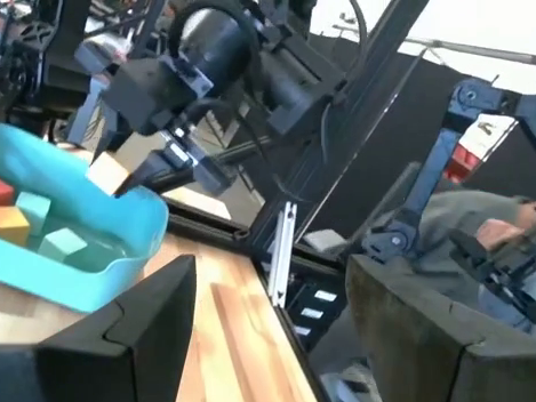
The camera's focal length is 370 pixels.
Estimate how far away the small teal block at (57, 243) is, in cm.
33.5
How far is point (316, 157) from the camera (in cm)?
52.8
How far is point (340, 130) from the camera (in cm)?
50.3
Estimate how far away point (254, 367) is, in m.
0.384
